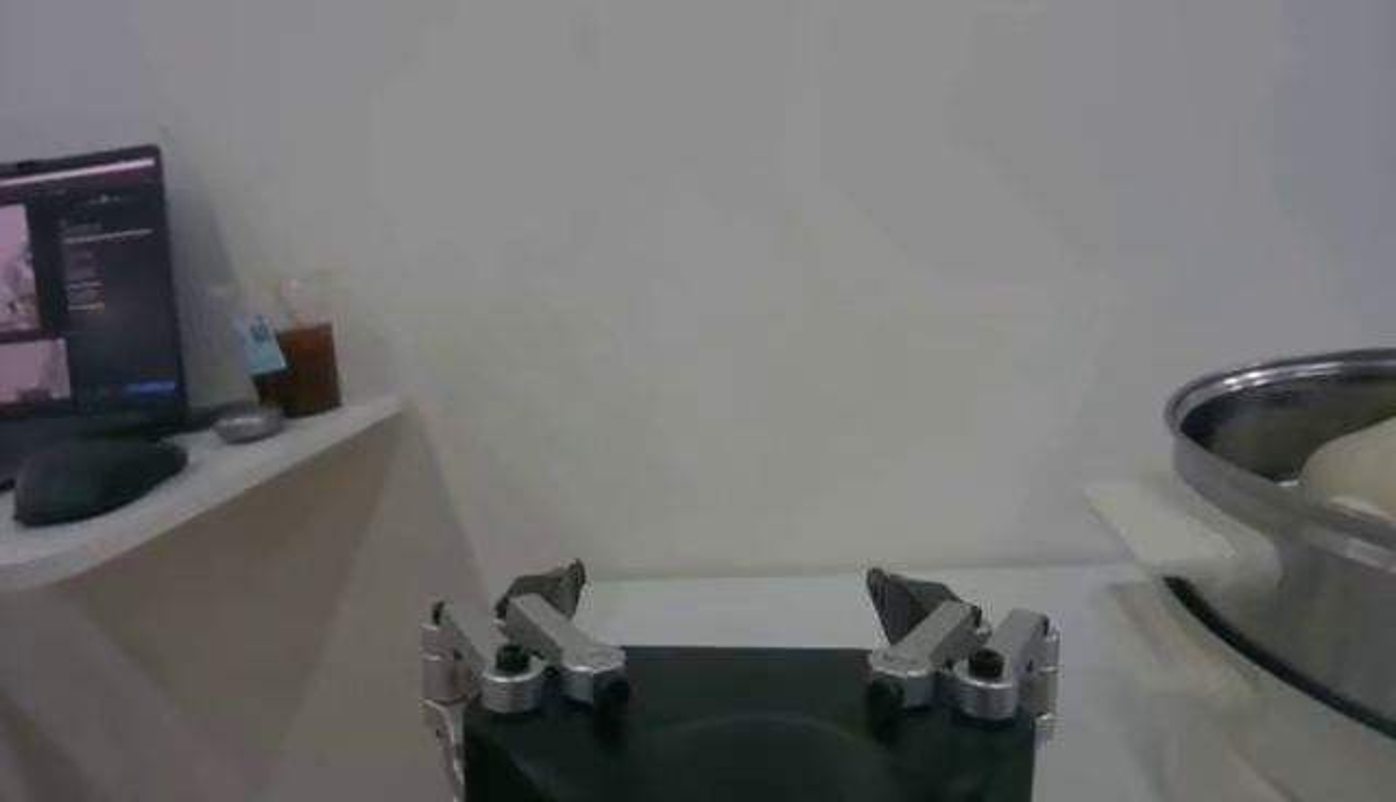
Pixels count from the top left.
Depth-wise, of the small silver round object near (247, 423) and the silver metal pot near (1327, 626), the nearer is the silver metal pot.
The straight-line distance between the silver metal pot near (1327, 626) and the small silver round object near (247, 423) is 68.3 centimeters.
